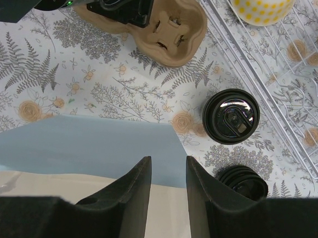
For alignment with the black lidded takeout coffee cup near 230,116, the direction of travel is right.
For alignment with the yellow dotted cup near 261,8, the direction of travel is right.
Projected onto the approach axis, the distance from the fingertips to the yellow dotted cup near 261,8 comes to 30.0 cm.
